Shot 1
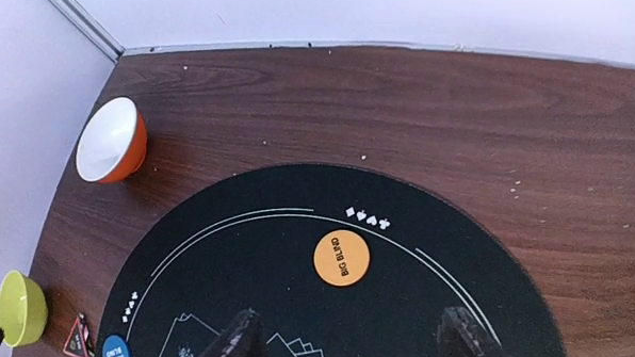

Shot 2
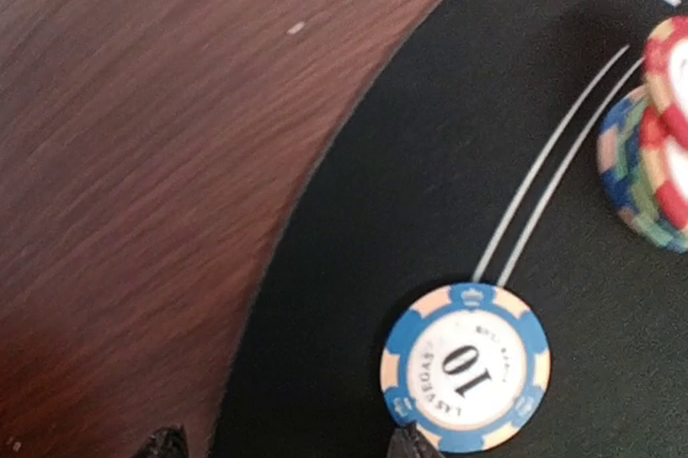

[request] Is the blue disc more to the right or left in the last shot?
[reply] right
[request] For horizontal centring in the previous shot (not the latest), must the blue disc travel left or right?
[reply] right
